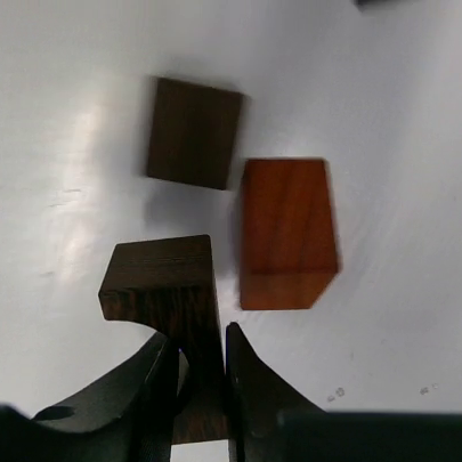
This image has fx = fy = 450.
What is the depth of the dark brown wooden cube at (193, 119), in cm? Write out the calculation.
Real size ≈ 2.9 cm
Opposite edges: (181, 183), (200, 85)
Apparent size = sqrt((200 - 181)^2 + (183 - 85)^2) = 100 px
Distance from the camera = focal length * real size / apparent size = 450 * 2.9 / 100 = 13.1 cm
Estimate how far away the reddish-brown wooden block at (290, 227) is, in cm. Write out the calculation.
Real size ≈ 5.1 cm
Opposite edges: (290, 159), (290, 308)
Apparent size = 308 - 159 = 149 px
Distance from the camera = focal length * real size / apparent size = 450 * 5.1 / 149 = 15.4 cm
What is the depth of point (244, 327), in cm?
17.9
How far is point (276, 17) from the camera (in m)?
0.134
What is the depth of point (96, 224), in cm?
15.8
